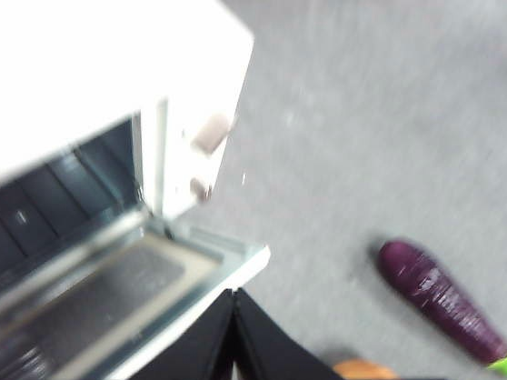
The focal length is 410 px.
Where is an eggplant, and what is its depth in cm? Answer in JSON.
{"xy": [443, 303], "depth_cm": 39.3}
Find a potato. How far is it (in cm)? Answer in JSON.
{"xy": [364, 369], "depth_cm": 33.6}
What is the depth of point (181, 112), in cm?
24.4
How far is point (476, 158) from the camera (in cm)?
51.7
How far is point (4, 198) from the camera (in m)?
0.349
